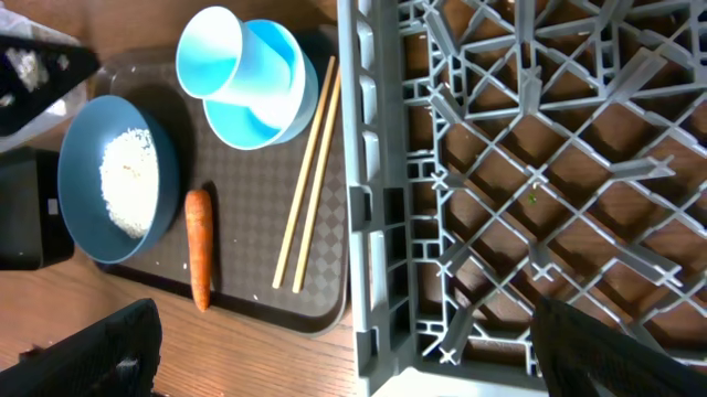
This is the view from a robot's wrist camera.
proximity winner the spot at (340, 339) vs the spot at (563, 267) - the spot at (563, 267)
